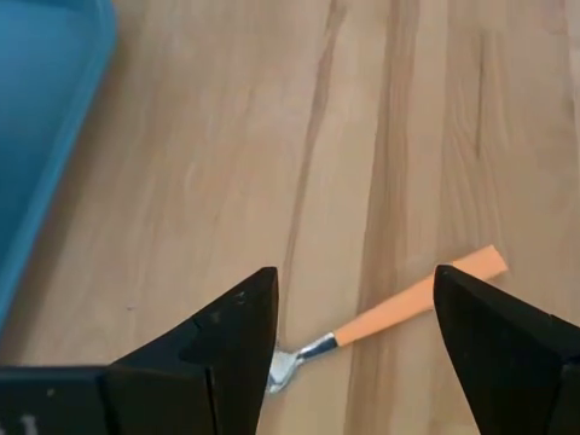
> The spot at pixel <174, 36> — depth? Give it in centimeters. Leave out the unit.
31.8
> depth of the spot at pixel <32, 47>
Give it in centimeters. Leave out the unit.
31.6
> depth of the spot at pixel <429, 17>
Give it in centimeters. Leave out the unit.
31.5
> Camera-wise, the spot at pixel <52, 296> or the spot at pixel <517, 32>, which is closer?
spot at pixel <52, 296>
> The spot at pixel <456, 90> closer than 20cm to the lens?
No
